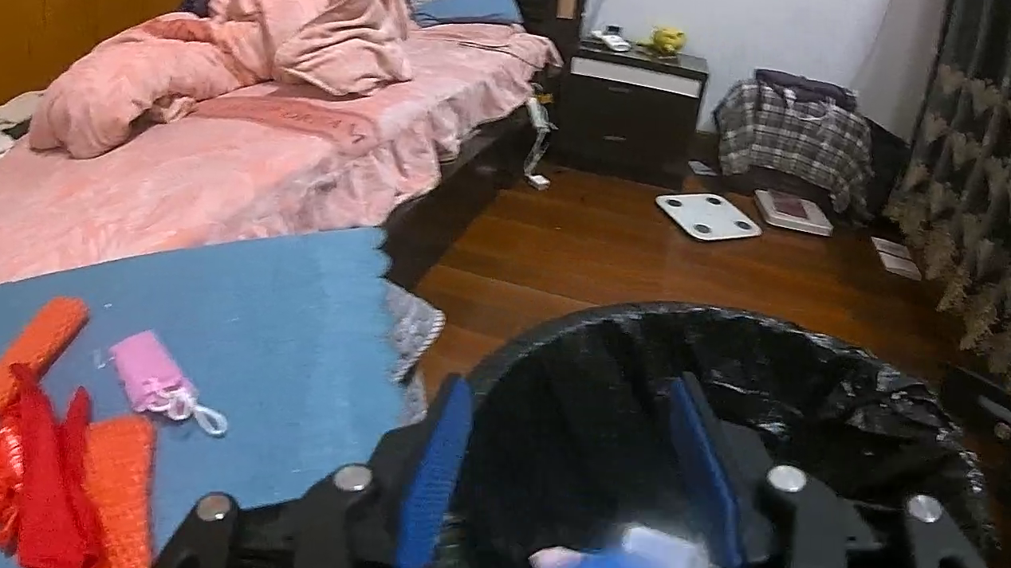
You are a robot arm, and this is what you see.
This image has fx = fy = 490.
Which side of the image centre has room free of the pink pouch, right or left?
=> Right
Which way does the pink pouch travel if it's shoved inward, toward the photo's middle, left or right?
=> Right
